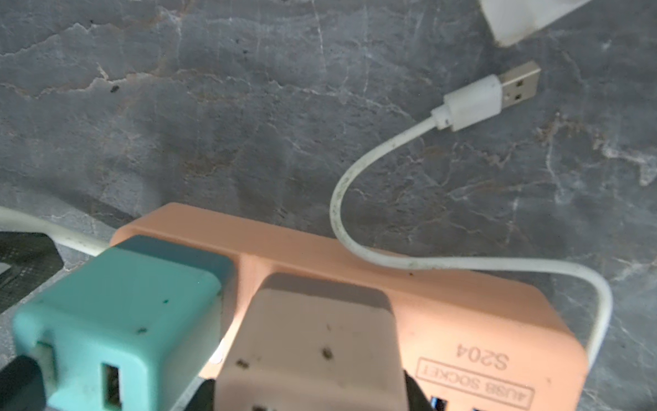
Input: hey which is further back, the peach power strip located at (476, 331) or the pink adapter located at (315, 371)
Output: peach power strip
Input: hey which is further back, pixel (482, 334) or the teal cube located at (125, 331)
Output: pixel (482, 334)
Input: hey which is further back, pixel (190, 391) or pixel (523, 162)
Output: pixel (190, 391)
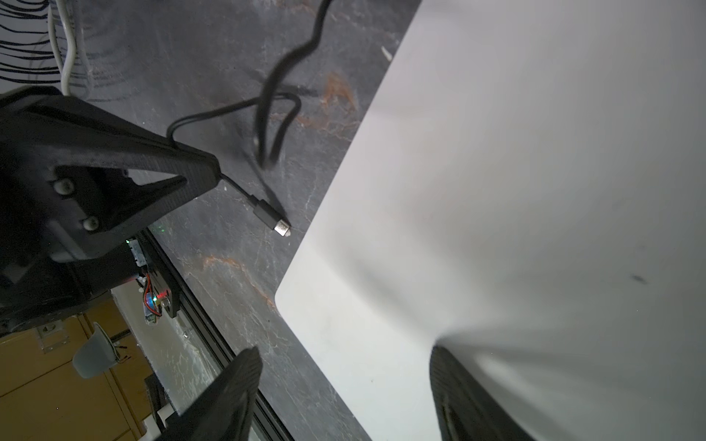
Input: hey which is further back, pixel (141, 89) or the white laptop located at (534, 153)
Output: pixel (141, 89)
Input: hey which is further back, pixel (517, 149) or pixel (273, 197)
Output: pixel (273, 197)
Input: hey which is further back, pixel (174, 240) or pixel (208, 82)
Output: pixel (174, 240)
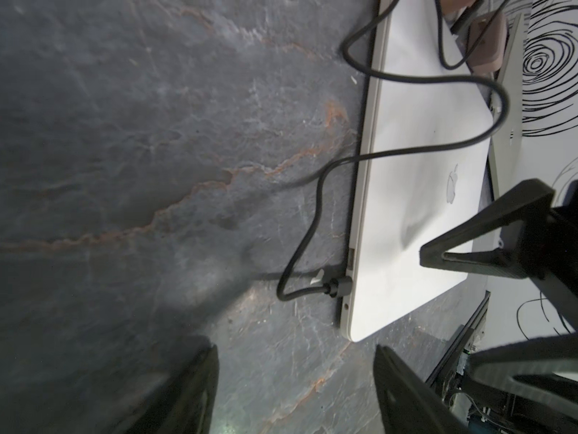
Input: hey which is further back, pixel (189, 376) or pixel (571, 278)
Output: pixel (571, 278)
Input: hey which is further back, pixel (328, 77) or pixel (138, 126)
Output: pixel (328, 77)
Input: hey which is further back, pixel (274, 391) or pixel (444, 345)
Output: pixel (444, 345)
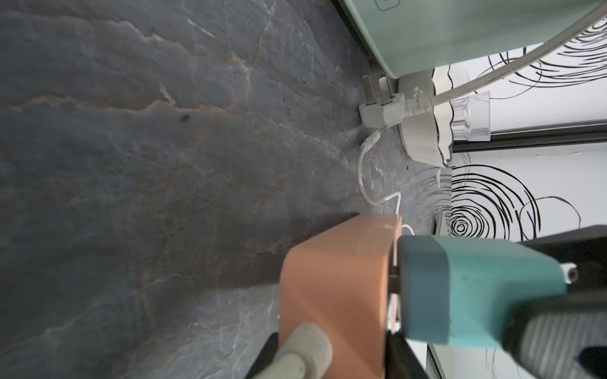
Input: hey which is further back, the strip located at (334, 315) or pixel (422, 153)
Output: pixel (422, 153)
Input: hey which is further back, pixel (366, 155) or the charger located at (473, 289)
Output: pixel (366, 155)
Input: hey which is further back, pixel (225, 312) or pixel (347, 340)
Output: pixel (225, 312)
